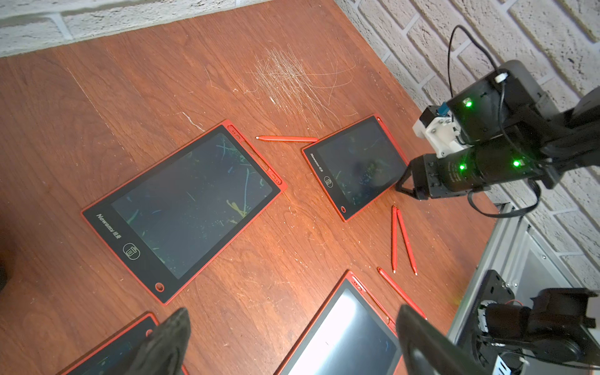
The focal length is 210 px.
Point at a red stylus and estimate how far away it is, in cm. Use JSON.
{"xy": [403, 228], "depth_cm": 39.4}
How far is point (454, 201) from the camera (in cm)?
46.7
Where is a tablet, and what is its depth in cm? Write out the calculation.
Pixel: (172, 217)
Opposite edges: (153, 165), (225, 246)
Span in the image = √((225 − 153)² + (246 − 165)²) = 108 px
Physical span ≈ 14.2 cm
Depth = focal length × physical span / span in the image = 210 × 14.2 / 108 = 27.6 cm
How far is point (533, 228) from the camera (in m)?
0.525
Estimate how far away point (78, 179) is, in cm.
25.5
